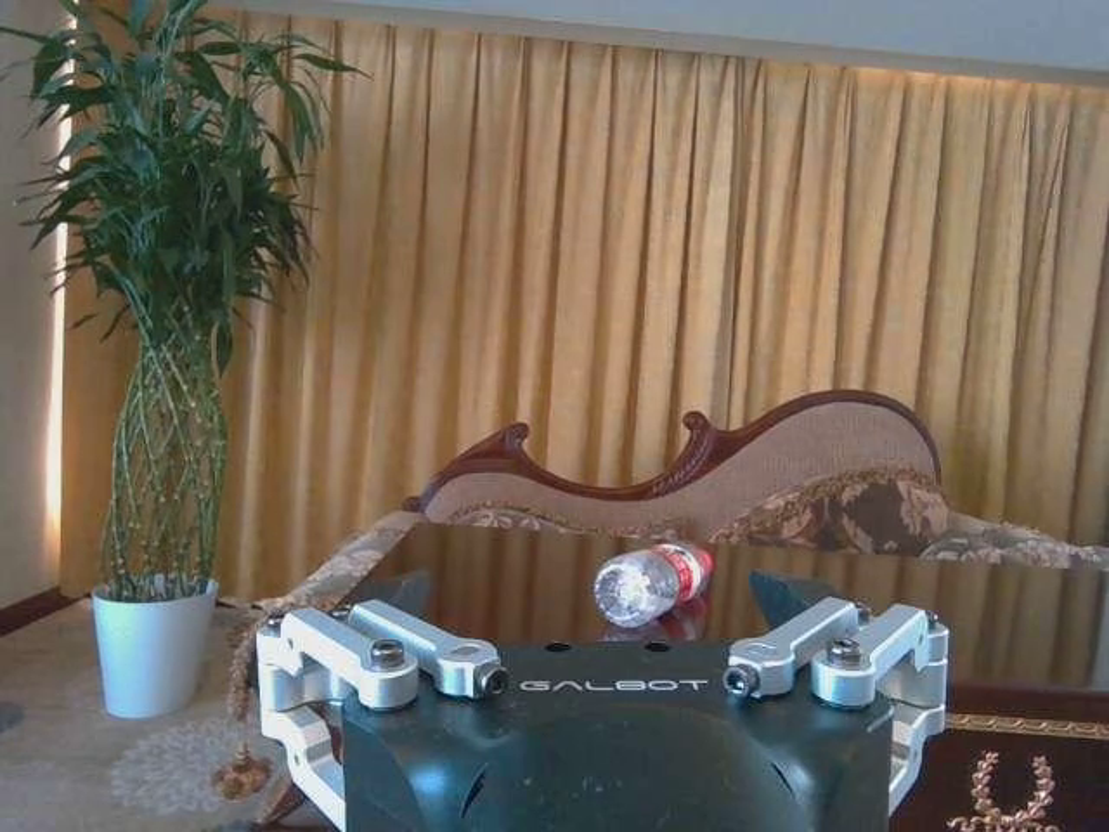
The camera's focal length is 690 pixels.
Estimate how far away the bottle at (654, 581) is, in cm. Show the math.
Physical span ≈ 6.0 cm
Edge pixels: (638, 549), (667, 608)
Span in pixels = √((667 - 638)² + (608 - 549)²) = 66 px
Depth = focal length · physical span / span in pixels = 690 · 6.0 / 66 = 62.7 cm
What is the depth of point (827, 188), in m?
2.724
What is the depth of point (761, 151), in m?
2.709
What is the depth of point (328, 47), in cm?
257.4
